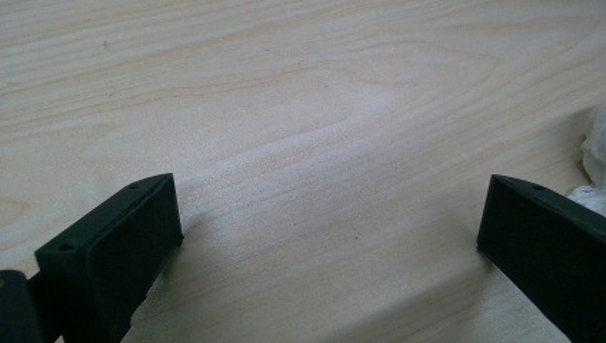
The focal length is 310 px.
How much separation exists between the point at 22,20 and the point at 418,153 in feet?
0.594

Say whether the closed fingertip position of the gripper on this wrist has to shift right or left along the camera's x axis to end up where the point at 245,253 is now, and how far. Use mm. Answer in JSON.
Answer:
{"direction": "left", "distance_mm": 27}

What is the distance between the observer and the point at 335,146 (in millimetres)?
110

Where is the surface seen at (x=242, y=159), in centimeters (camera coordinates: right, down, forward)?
(-2.1, -0.4, 10.8)

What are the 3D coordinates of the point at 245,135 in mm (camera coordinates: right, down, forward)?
(-21, -13, 112)

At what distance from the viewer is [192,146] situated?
0.110m

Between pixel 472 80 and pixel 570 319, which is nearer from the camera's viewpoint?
pixel 570 319

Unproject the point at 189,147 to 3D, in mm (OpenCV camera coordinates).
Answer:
(-40, -8, 110)

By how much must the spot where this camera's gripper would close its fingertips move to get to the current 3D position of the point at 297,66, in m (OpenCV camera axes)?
(-0.012, -0.051, 0.013)

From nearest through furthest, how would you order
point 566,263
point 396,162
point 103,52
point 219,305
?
point 566,263, point 219,305, point 396,162, point 103,52

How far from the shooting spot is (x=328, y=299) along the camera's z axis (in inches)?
3.46

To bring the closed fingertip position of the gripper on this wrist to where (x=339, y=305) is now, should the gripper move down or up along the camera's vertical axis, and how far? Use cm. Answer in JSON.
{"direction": "down", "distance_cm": 3.0}

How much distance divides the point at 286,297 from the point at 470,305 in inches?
2.05

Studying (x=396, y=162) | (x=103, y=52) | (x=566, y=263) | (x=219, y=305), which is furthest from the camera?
(x=103, y=52)

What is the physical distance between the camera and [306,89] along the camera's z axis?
12.2 centimetres

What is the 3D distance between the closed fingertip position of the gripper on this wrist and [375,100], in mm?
40

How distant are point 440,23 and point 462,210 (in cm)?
8.9

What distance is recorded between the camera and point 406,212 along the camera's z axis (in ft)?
0.325

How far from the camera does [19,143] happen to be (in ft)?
0.363

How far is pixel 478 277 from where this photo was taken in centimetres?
9.0

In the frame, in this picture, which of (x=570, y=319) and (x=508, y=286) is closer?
(x=570, y=319)

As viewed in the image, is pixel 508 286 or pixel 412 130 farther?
pixel 412 130

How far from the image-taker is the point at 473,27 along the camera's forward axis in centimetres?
13.8

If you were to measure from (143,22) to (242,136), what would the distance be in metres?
0.079

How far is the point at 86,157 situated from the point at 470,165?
0.134 m

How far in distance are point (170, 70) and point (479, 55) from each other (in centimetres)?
12.9

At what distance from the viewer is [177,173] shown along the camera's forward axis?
0.346 feet
